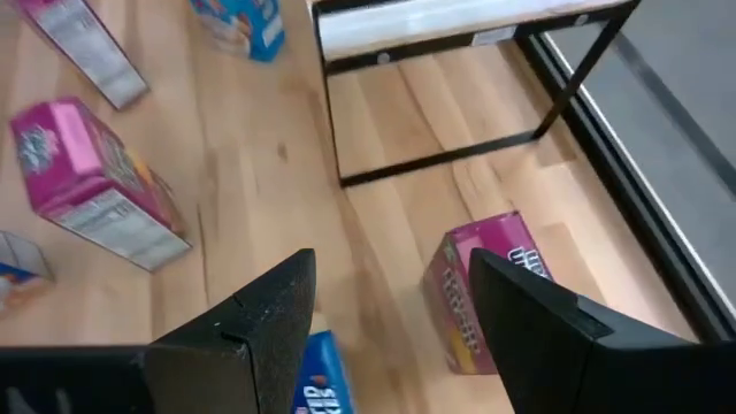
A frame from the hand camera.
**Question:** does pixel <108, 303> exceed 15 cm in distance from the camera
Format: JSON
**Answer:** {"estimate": true}

